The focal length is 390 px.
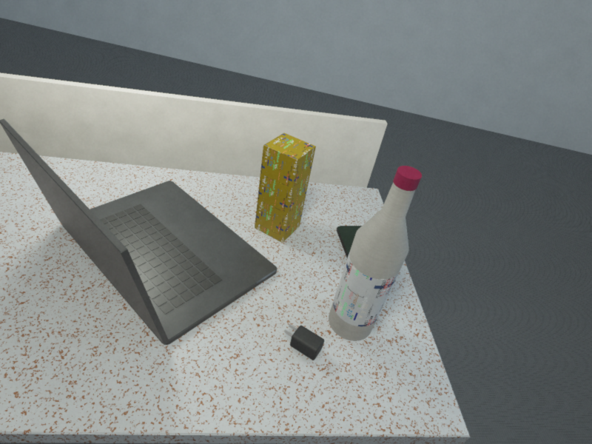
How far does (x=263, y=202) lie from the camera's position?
751 millimetres

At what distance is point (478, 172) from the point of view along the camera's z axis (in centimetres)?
264.3

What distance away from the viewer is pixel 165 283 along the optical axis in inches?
25.33

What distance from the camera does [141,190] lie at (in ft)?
2.699

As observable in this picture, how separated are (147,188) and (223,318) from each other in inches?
14.56

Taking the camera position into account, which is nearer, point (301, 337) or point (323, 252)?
point (301, 337)

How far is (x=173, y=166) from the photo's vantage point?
3.429ft

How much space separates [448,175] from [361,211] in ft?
6.130

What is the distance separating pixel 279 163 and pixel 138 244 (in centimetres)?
29.6

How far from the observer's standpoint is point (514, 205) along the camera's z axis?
7.796 ft

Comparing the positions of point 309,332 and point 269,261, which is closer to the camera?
point 309,332

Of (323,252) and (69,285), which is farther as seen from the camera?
(323,252)

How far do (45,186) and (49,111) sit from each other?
1.526 ft

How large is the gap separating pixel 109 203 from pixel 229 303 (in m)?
0.345

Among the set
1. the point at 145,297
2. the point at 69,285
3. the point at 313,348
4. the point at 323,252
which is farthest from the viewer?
the point at 323,252

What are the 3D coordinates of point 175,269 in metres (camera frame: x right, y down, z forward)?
(-0.210, 0.083, 0.668)

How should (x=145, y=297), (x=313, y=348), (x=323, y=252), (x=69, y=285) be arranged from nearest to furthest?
(x=145, y=297) → (x=313, y=348) → (x=69, y=285) → (x=323, y=252)

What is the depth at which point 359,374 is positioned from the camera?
1.911 ft

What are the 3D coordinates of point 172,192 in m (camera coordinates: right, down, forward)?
(-0.267, -0.065, 0.835)

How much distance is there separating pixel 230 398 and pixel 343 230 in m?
0.421

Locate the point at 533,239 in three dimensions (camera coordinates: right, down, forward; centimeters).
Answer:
(130.8, 9.6, 212.7)

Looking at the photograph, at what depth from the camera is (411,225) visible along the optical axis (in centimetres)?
205.7

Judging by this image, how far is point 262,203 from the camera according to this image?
0.753m
